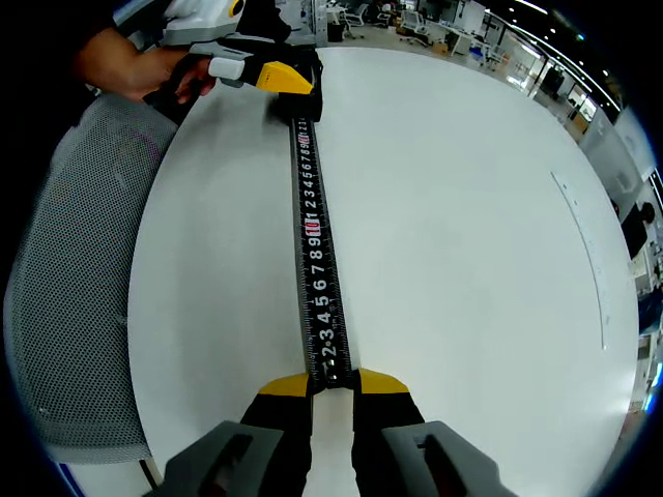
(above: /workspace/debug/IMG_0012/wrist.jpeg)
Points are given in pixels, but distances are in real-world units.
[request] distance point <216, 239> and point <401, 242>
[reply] 141mm.
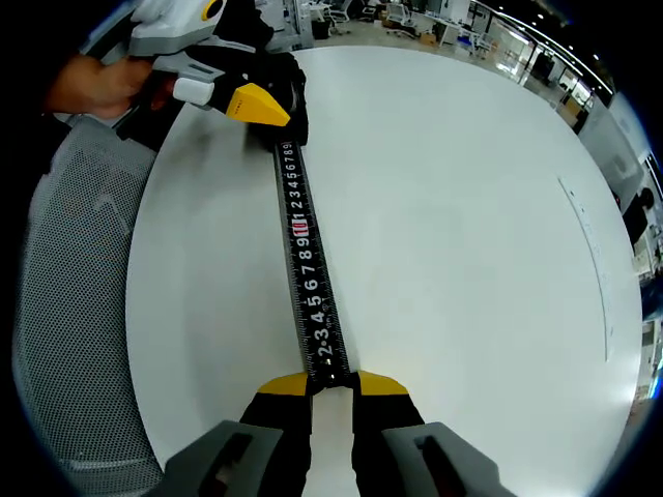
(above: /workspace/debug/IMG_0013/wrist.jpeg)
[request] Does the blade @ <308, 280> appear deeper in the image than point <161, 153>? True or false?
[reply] False.
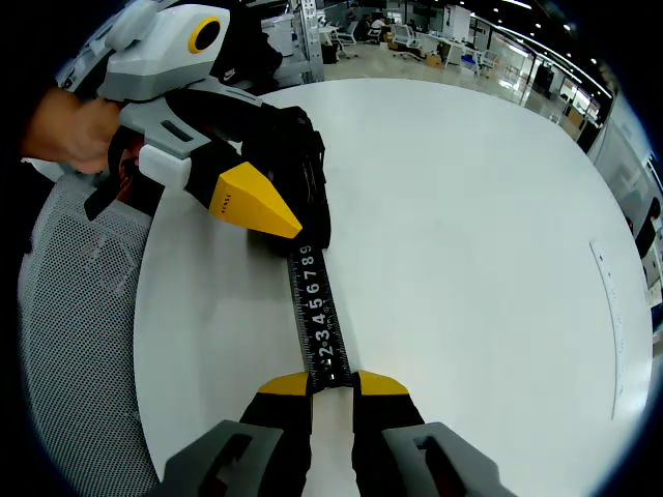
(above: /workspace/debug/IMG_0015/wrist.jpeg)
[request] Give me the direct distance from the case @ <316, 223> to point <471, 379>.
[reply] 151mm.
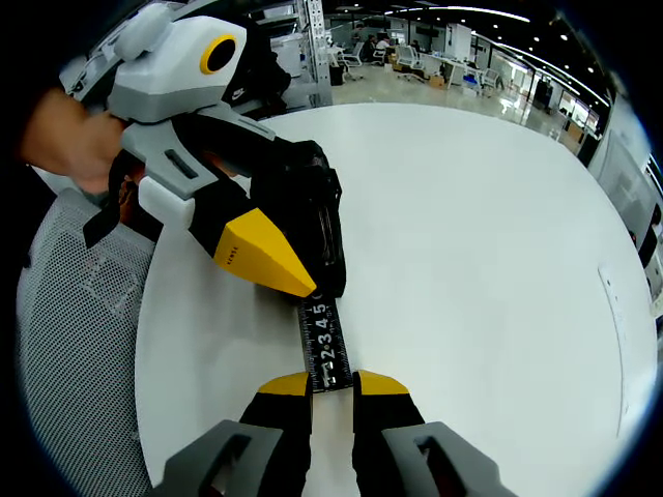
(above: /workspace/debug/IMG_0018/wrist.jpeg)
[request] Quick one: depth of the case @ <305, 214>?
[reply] 113mm.
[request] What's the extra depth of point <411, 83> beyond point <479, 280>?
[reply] 2587mm.
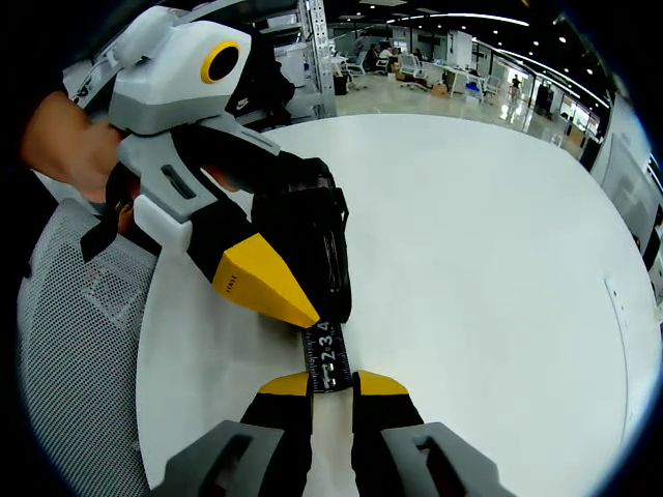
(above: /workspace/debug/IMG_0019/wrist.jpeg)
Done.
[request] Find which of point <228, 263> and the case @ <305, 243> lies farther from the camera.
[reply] The case @ <305, 243>.
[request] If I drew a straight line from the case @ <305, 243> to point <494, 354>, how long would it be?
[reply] 149mm.
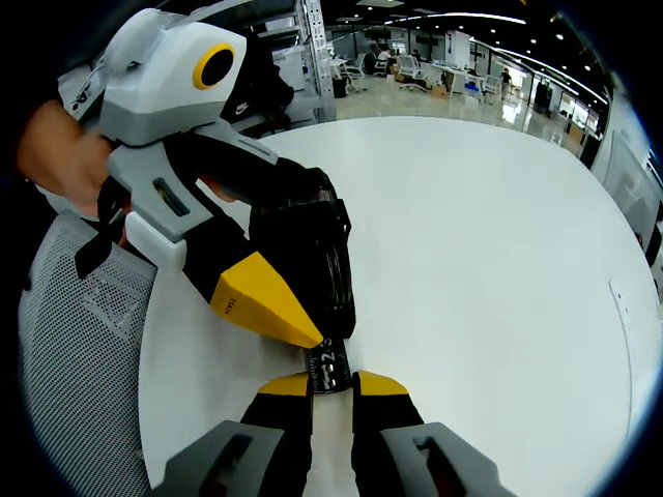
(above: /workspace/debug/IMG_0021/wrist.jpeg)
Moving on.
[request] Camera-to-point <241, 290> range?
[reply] 80mm.
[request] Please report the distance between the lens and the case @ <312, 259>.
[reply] 105mm.
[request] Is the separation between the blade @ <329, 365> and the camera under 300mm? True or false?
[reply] True.
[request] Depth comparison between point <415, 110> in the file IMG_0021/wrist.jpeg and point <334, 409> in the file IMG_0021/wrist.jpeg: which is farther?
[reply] Point <415, 110> in the file IMG_0021/wrist.jpeg.
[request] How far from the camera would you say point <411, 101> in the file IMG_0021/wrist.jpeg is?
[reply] 2563mm.
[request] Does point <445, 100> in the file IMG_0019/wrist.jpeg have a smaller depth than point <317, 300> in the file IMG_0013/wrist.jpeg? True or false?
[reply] False.
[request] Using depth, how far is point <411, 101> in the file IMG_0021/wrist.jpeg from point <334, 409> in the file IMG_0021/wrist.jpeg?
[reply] 3769mm.
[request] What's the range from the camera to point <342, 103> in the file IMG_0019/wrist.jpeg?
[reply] 2507mm.
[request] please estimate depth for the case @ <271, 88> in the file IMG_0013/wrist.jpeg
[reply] 133mm.
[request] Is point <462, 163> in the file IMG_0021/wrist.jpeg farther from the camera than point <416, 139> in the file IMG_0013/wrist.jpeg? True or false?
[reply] True.
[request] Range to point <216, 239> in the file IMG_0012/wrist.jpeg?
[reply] 155mm.
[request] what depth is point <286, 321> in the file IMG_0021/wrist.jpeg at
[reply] 88mm.
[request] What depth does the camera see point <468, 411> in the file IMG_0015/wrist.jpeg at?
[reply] 104mm.
